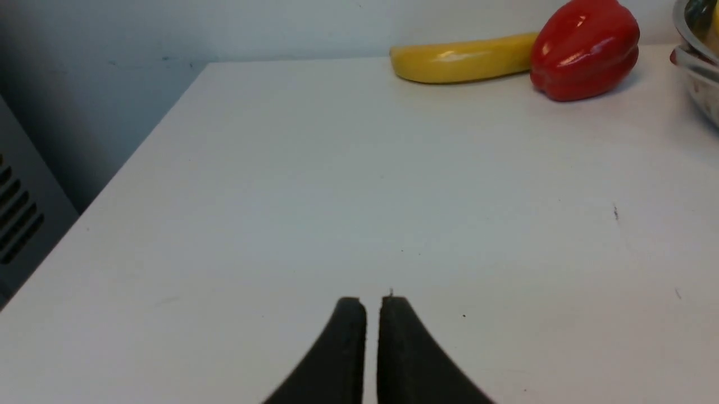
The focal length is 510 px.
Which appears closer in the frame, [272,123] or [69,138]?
[272,123]

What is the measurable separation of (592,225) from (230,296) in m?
0.23

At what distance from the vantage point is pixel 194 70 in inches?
23.79

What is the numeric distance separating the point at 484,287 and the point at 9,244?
458 mm

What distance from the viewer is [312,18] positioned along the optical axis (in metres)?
0.55

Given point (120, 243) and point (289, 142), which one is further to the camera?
point (289, 142)

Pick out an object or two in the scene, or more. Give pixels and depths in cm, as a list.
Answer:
- grey vented box (22, 219): 51.2 cm

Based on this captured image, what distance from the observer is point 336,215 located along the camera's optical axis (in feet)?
1.19

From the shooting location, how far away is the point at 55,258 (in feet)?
1.16

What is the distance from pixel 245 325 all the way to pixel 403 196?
0.15 meters

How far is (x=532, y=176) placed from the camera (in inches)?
14.69

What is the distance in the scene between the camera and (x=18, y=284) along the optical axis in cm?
50.1

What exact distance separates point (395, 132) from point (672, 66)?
273 millimetres

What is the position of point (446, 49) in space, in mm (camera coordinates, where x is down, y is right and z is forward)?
(-150, 79, 478)

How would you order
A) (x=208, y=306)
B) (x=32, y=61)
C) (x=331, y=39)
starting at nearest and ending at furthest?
(x=208, y=306) < (x=331, y=39) < (x=32, y=61)

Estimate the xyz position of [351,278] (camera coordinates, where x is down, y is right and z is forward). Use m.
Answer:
(0.044, -0.006, 0.315)

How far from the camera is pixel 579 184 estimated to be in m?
0.36

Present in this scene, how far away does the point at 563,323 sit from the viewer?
27.6cm
